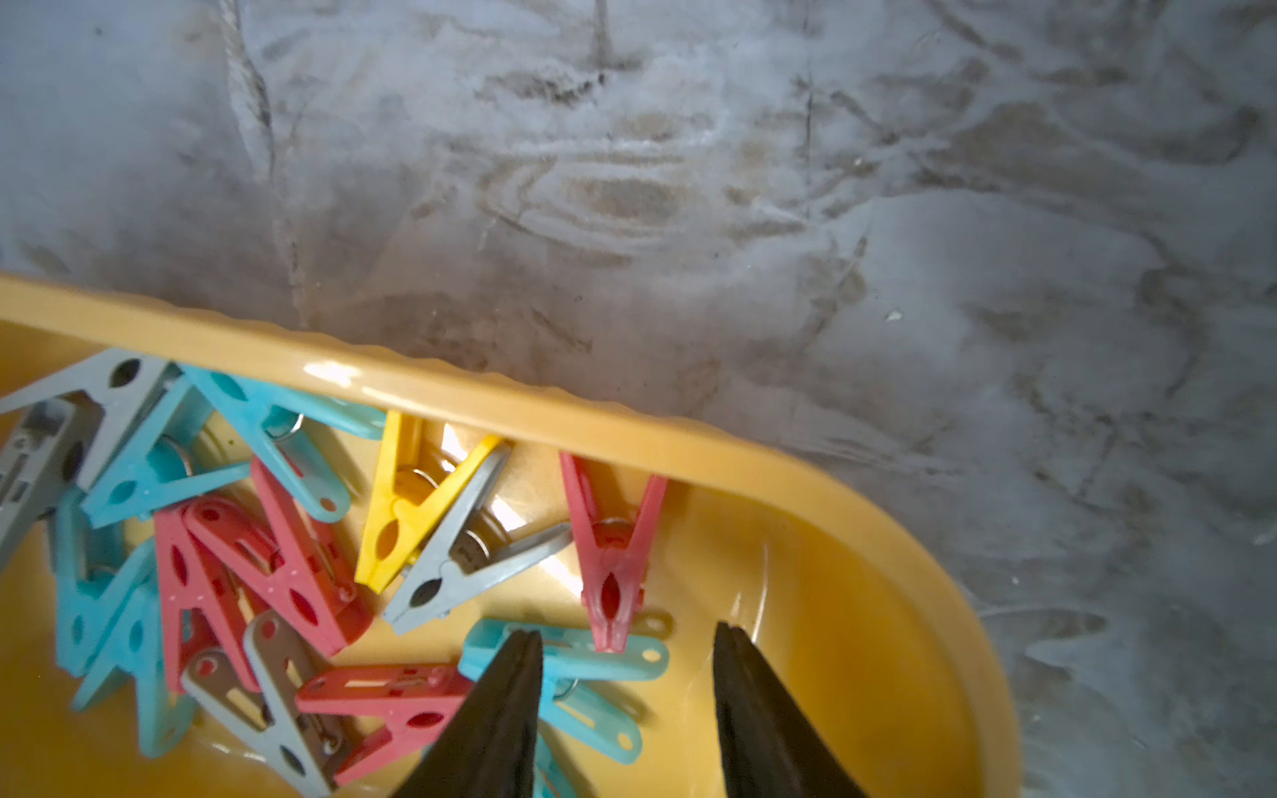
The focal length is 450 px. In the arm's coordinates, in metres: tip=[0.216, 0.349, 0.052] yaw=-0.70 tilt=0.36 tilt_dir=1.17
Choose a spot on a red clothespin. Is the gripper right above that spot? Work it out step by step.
Red clothespin: pixel (414, 696)
Where the gripper would land: (640, 600)
Gap right in the picture ~ -0.065 m
Gap up in the picture ~ -0.034 m
Picture right, in the arm's axes = (cos(yaw), sin(yaw)) = (cos(-0.70), sin(-0.70)) = (0.765, -0.644)
Picture up, in the arm's axes = (-sin(yaw), cos(yaw)) = (0.644, 0.765)
Move = gap right * picture right + gap up * picture up = -0.065 * (0.765, -0.644) + (-0.034) * (0.644, 0.765) = (-0.072, 0.016) m
Target = tip + move = (0.216, 0.349) + (-0.072, 0.016) = (0.144, 0.365) m
Length of the move = sqrt((-0.072)**2 + 0.016**2) = 0.074 m
Lined up (within 0.02 m)? 0.074 >= 0.02, so no
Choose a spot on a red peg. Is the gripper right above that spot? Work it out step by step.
Red peg: pixel (286, 558)
Where the gripper would land: (640, 600)
Gap right in the picture ~ -0.097 m
Gap up in the picture ~ 0.006 m
Picture right, in the arm's axes = (cos(yaw), sin(yaw)) = (cos(-0.70), sin(-0.70)) = (0.765, -0.644)
Picture up, in the arm's axes = (-sin(yaw), cos(yaw)) = (0.644, 0.765)
Move = gap right * picture right + gap up * picture up = -0.097 * (0.765, -0.644) + 0.006 * (0.644, 0.765) = (-0.070, 0.067) m
Target = tip + move = (0.216, 0.349) + (-0.070, 0.067) = (0.146, 0.416) m
Length of the move = sqrt((-0.070)**2 + 0.067**2) = 0.097 m
Lined up (within 0.02 m)? 0.097 >= 0.02, so no
